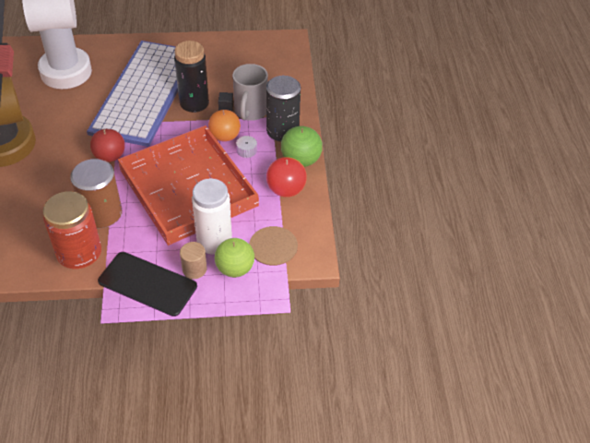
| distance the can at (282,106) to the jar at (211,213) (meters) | 0.31 |
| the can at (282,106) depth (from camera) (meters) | 1.50 |
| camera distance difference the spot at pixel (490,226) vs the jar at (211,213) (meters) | 1.08 |
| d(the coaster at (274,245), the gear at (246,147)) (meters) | 0.24 |
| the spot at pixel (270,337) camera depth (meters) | 2.12 |
